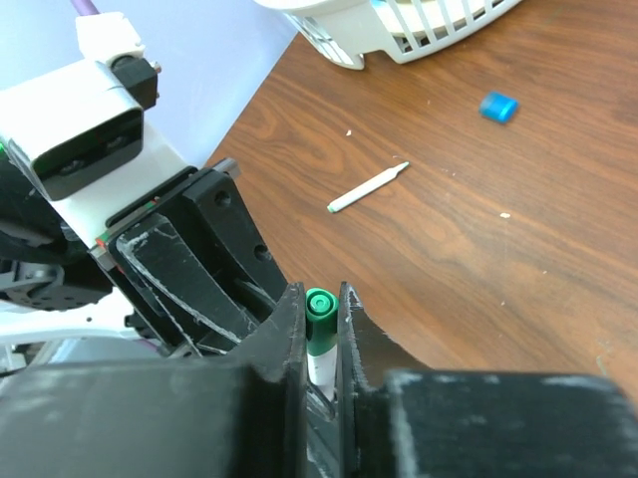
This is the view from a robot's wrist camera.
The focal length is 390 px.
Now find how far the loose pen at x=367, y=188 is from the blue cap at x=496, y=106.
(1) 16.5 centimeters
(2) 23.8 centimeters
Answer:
1
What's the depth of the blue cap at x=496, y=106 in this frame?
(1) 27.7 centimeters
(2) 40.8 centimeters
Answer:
2
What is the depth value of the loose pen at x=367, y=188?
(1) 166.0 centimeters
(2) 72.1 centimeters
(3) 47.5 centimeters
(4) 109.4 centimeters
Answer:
3
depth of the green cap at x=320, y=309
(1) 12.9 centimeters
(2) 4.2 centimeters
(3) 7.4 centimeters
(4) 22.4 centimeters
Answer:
1
